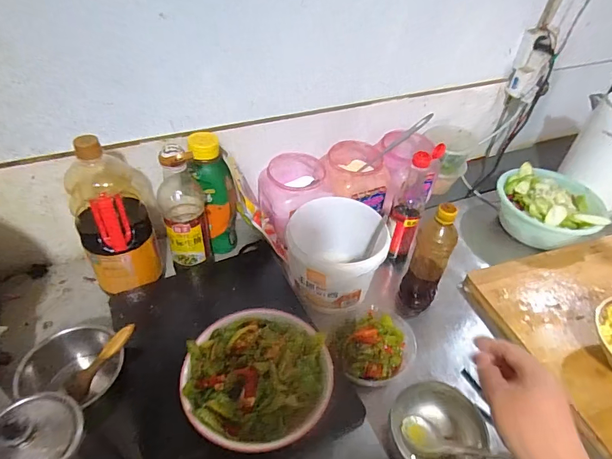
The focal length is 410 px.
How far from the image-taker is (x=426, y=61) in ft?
2.954

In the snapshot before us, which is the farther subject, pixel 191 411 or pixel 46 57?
pixel 46 57

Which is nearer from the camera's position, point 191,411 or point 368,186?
point 191,411

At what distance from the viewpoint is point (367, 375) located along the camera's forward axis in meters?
0.630

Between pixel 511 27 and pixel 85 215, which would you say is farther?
pixel 511 27

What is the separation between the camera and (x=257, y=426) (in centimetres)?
49.7

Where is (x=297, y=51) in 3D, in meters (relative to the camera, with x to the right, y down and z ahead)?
(-0.017, -0.339, 0.783)

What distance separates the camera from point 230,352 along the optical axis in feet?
1.808

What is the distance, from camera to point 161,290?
2.350 ft

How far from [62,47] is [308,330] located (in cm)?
55.3

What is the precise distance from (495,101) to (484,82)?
9.6 cm

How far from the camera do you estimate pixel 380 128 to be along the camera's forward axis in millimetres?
939

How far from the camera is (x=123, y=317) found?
64.0cm

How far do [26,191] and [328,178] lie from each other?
1.755 feet

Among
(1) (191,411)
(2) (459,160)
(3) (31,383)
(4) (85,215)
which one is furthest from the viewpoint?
(2) (459,160)

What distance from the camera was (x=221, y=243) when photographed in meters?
0.813

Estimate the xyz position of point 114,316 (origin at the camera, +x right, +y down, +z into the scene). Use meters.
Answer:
(-0.297, 0.136, 0.638)

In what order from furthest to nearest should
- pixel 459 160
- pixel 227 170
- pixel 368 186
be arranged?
pixel 459 160 → pixel 368 186 → pixel 227 170

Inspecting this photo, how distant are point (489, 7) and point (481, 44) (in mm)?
72

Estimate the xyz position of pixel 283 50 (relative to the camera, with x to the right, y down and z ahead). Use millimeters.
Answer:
(-41, -334, 768)

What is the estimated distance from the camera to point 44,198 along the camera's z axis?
0.709 m

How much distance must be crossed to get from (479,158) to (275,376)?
86.0cm

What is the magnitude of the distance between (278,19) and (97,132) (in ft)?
1.224
